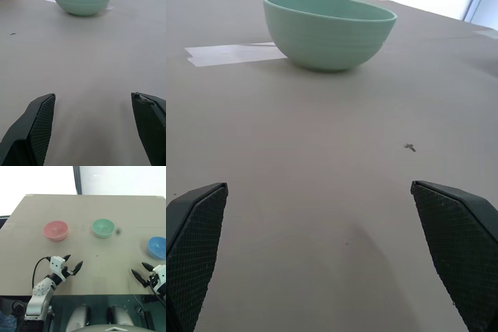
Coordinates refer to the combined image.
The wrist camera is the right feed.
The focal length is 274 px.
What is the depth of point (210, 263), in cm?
8.3
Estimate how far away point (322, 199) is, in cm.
14.9
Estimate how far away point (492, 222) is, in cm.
6.7
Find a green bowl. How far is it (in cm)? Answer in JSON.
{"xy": [328, 32], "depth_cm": 25.0}
